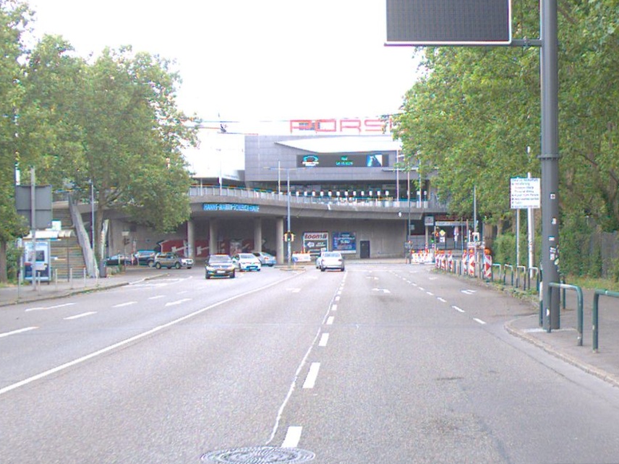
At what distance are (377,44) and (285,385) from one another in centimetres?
968

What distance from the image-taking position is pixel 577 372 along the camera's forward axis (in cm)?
1507

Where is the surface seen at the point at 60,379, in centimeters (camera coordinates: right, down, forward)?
(-311, 177, 1509)

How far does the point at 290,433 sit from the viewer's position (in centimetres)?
1006

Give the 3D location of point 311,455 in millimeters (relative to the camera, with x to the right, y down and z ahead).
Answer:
(17, 1618, 8875)

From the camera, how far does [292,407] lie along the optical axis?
11.8 metres

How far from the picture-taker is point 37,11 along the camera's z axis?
46.8 meters

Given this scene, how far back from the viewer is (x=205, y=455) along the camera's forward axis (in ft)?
29.5

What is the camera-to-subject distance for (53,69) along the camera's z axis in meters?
79.4

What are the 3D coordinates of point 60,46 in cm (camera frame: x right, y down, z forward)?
(-1609, -1151, 7852)

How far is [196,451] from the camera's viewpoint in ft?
30.0

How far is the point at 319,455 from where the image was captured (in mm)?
8811

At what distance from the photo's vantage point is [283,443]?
9.50 meters
